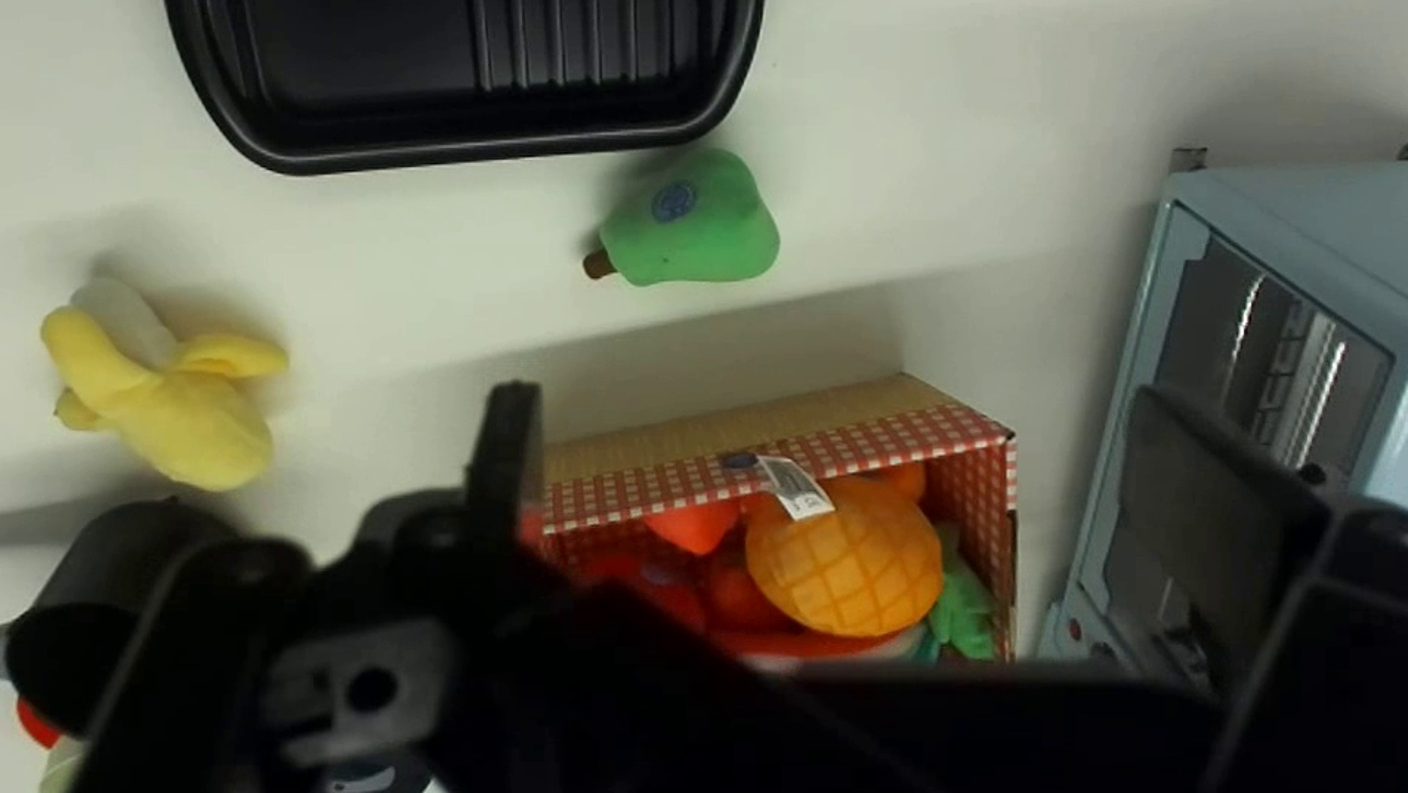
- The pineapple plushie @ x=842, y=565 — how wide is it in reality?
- 9.4 cm
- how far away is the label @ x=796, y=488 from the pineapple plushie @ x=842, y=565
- 4.3 cm
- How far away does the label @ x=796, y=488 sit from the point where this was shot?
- 50.6 cm
